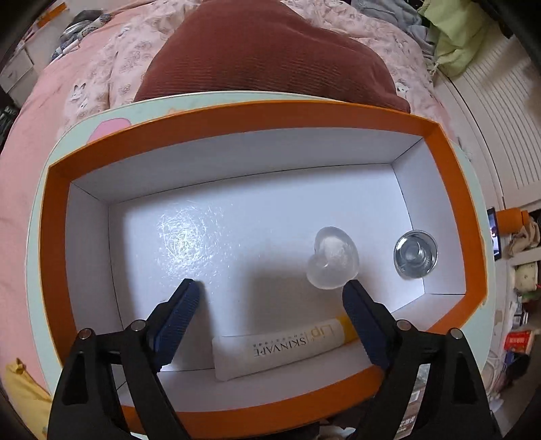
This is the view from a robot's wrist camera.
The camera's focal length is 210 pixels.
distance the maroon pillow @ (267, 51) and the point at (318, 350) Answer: 24 centimetres
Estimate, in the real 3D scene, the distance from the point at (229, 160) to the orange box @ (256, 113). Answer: 4 centimetres
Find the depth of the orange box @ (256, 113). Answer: 8 centimetres
